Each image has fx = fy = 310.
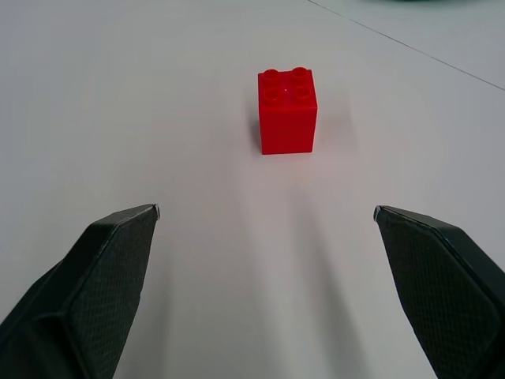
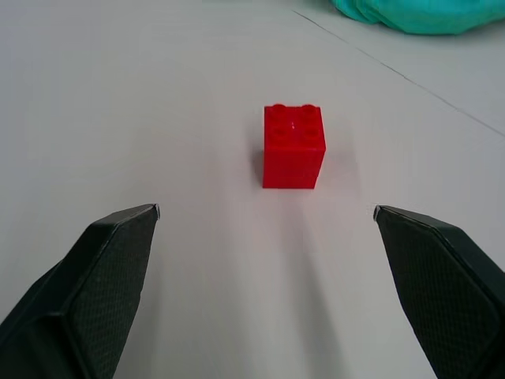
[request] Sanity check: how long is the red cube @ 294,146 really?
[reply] 0.047 m
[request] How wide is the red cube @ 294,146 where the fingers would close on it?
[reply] 0.031 m
